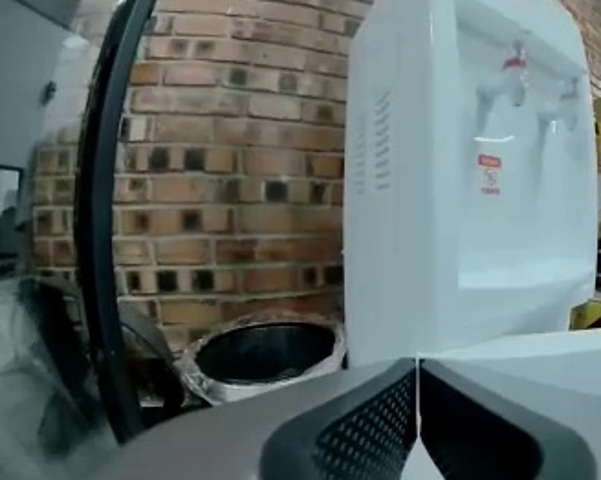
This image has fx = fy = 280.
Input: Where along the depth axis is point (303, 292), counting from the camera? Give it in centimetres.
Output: Close to 61.4 centimetres.
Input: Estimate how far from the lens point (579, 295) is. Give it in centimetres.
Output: 22.6 centimetres from the camera.
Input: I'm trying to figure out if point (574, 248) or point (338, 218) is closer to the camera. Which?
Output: It's point (574, 248).
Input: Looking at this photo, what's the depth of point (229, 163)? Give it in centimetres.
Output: Roughly 58.1 centimetres from the viewpoint.
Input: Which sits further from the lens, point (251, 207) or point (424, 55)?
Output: The more distant is point (251, 207).
